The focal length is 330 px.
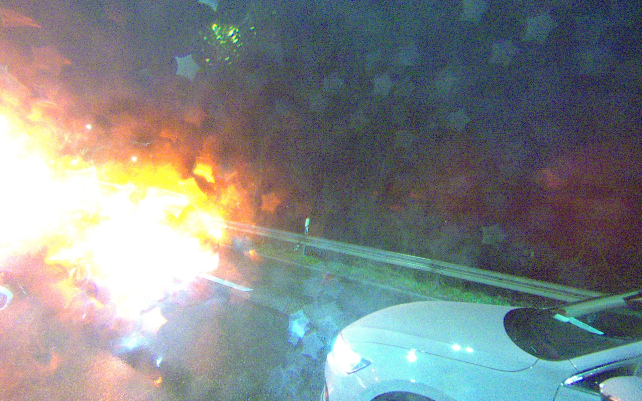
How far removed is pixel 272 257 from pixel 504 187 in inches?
816

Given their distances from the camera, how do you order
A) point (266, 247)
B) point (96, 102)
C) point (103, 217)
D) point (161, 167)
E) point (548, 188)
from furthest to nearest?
point (96, 102), point (161, 167), point (548, 188), point (266, 247), point (103, 217)

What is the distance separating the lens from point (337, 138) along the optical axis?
13.2 m

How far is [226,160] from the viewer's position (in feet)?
55.7

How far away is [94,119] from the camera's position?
121ft

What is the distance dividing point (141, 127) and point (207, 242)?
34.8 metres

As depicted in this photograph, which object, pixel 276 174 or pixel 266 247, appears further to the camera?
pixel 276 174

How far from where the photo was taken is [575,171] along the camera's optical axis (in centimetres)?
1312

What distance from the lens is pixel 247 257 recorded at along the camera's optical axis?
943 centimetres

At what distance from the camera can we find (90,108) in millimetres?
40358

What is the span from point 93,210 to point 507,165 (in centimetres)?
2717

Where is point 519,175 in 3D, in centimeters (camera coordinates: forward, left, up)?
(2346, -1400, 230)

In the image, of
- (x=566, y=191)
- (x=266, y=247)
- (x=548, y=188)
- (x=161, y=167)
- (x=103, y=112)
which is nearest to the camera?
(x=266, y=247)

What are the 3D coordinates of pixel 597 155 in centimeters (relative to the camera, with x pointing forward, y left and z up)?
(1165, -969, 183)

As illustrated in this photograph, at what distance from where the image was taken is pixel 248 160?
18.9 meters

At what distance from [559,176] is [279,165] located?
12824 millimetres

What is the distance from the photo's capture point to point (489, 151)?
13.6 meters

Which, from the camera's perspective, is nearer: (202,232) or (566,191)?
(202,232)

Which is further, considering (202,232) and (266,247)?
(266,247)

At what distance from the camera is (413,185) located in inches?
514

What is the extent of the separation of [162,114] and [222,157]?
2885 cm

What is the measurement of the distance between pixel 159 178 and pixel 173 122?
56.8 feet

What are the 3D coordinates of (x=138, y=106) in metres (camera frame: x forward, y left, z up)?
(34.10, 18.97, 10.26)
